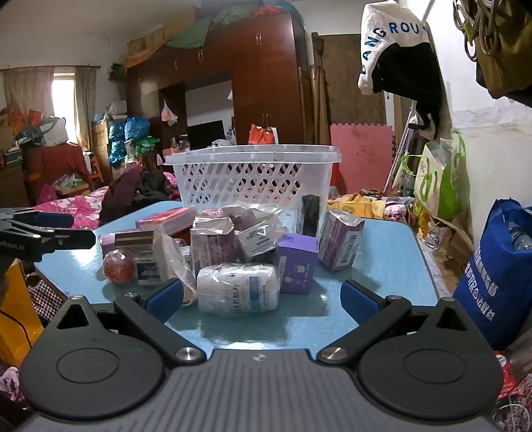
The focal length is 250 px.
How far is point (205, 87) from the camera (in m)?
3.065
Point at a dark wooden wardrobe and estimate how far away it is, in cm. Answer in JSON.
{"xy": [266, 76], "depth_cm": 229.4}
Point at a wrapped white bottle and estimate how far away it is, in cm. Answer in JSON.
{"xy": [238, 288], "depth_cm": 19.9}
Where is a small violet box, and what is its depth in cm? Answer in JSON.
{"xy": [298, 263], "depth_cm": 22.7}
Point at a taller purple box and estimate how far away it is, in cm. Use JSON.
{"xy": [341, 240], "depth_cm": 25.8}
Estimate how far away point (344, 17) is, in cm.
213.1
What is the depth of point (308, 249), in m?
0.226
